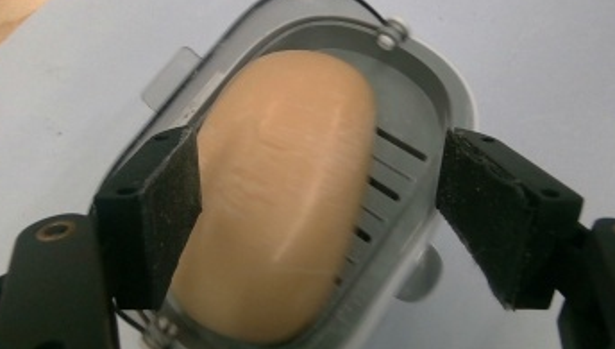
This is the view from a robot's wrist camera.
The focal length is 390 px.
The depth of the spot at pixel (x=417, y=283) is 16.5 cm.
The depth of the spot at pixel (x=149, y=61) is 18.0 cm.
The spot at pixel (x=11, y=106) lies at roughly 17.5 cm from the camera.
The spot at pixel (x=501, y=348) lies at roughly 16.1 cm from the camera.
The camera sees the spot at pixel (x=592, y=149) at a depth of 17.7 cm.
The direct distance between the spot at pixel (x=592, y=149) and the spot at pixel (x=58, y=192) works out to 24.0 cm.
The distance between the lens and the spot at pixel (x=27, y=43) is 18.1 cm.
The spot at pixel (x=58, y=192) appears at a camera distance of 16.8 cm.
